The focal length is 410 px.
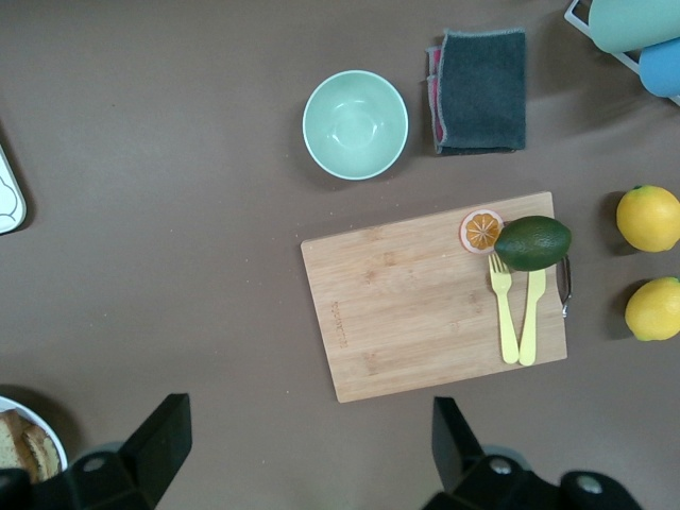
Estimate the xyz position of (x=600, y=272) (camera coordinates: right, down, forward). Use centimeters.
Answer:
(35.3, 2.2, 55.7)

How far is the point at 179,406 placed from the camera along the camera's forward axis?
0.139 m

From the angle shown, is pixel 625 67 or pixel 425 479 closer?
pixel 625 67

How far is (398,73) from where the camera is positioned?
506 mm

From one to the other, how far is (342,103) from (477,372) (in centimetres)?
40.5

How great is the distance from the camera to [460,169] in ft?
1.737

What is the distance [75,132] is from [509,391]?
0.688 m

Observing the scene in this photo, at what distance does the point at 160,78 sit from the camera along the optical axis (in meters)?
0.507

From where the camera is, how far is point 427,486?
63.0cm

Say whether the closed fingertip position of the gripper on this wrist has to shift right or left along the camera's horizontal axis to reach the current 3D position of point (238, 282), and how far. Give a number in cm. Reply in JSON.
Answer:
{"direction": "left", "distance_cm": 13.1}

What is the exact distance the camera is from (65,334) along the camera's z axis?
0.579m

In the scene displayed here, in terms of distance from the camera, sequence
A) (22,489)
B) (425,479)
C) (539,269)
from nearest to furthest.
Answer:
(22,489)
(539,269)
(425,479)

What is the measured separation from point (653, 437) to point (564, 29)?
59.3 centimetres

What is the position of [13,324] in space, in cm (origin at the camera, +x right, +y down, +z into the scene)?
(-46.6, 9.6, 57.6)

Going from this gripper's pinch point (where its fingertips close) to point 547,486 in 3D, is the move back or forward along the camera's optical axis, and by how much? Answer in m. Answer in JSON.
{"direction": "back", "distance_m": 0.060}

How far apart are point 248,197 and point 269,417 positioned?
322mm

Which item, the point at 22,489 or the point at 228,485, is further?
the point at 228,485

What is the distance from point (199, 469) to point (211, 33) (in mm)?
614

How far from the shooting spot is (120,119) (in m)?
0.518

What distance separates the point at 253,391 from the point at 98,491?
1.724 ft

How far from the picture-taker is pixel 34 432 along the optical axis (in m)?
0.571

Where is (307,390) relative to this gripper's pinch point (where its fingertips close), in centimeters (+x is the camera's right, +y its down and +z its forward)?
(-4.0, 13.4, 43.2)

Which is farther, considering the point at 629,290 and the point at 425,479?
the point at 425,479

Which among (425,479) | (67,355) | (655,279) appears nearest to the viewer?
(655,279)

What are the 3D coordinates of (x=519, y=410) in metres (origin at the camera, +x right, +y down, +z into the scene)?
(0.260, 0.227, 0.602)

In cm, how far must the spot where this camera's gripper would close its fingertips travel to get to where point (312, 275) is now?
38.6

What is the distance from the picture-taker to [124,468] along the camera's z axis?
10.9 cm
